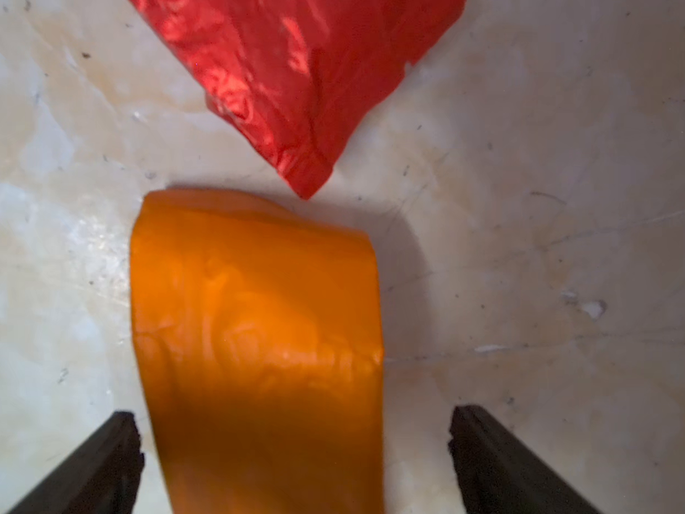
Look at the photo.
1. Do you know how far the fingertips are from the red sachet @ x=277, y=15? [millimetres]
Approximately 92 mm.
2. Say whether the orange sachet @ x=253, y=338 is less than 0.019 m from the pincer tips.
No.
